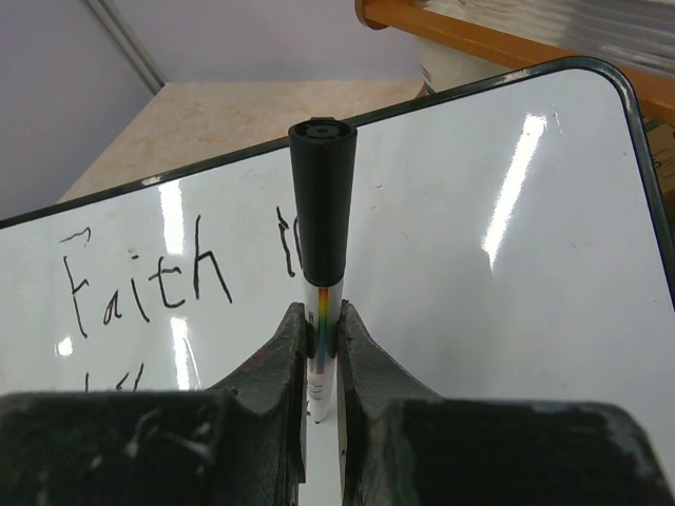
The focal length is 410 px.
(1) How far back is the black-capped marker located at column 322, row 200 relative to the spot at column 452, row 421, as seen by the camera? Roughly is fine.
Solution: 53mm.
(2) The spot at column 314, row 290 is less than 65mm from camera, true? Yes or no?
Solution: No.
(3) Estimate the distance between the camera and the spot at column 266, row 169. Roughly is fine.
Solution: 222mm.
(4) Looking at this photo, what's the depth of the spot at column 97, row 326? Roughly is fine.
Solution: 247mm.
